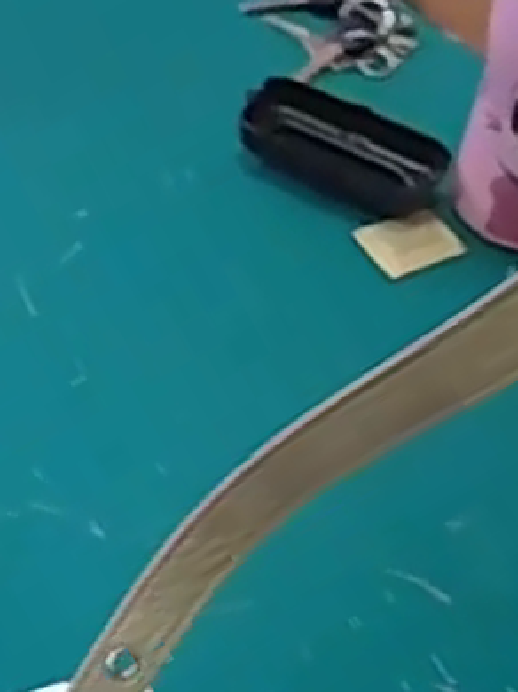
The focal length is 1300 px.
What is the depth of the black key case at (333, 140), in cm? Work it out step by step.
Endpoints: (244, 106), (441, 197)
Real size ~ 11.6 cm
Apparent size = sqrt((441 - 244)**2 + (197 - 106)**2) = 217 px
Distance from the camera = focal length * real size / apparent size = 1300 * 11.6 / 217 = 69.5 cm
